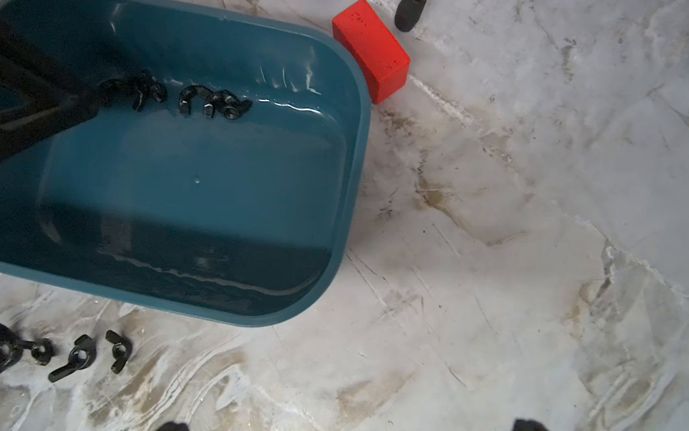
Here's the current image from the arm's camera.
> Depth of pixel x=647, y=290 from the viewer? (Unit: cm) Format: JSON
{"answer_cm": 23.1}
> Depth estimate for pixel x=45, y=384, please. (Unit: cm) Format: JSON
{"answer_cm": 23.3}
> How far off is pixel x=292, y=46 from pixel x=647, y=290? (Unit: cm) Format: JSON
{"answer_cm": 28.7}
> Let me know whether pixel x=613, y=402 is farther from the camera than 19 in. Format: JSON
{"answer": false}
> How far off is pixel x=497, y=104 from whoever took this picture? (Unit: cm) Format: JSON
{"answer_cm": 26.4}
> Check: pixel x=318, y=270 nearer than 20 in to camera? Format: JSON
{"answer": true}
